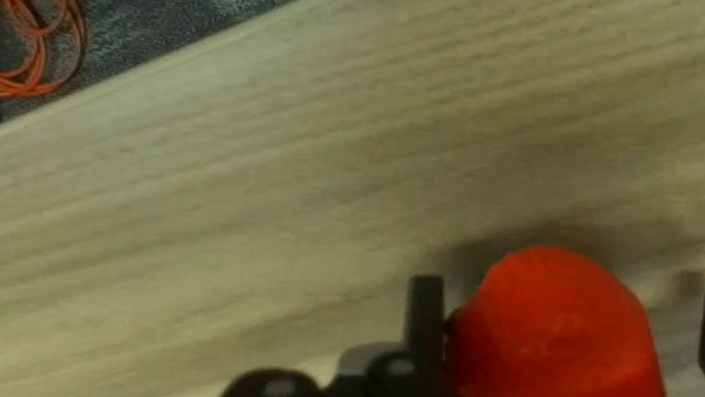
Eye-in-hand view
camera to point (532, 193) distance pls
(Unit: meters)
Maybe 0.17 m.
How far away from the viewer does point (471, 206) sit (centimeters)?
17 cm.
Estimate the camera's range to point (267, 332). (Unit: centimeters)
The depth is 20 cm.
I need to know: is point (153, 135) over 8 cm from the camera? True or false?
true
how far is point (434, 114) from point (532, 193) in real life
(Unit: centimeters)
They're about 3 cm apart.
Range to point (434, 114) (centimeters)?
That's 17 cm.
